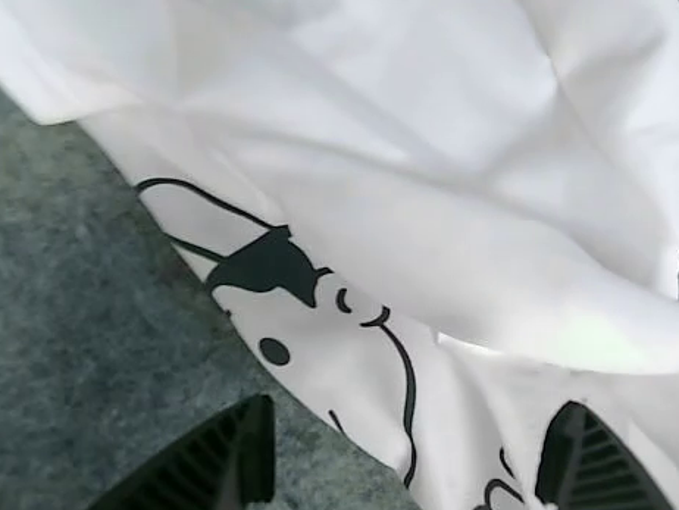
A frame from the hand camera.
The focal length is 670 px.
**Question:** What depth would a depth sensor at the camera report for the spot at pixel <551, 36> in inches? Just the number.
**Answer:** 9.8

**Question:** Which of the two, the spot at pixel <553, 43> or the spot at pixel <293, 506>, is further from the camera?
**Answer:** spot at pixel <553, 43>

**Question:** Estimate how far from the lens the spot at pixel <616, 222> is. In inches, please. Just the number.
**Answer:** 8.7

